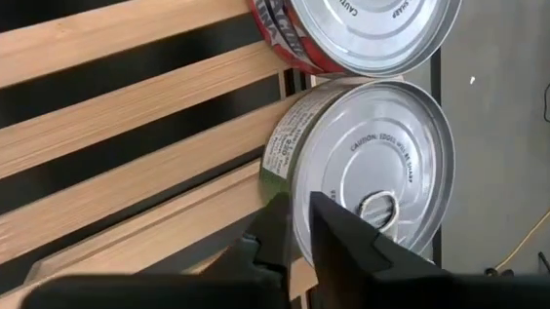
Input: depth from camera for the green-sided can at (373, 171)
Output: 133 mm
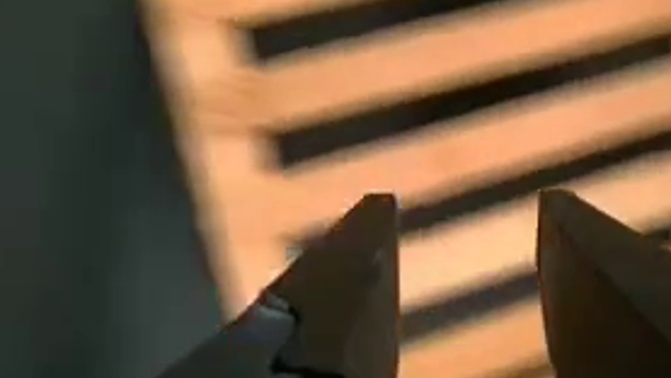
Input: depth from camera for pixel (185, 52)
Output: 184 mm
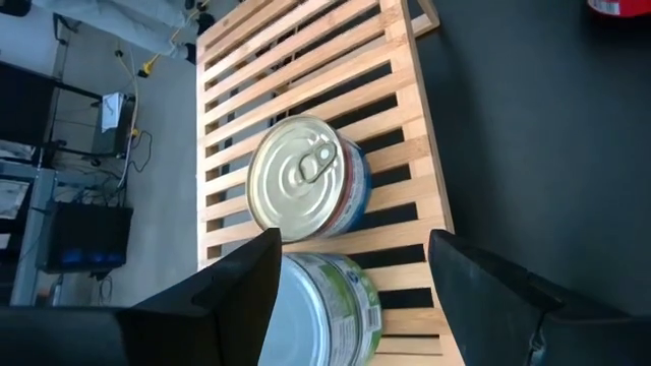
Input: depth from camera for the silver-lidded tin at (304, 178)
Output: 219 mm
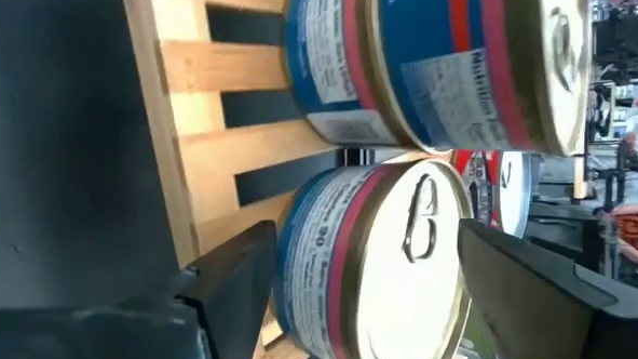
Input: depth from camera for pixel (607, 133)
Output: 2442 mm
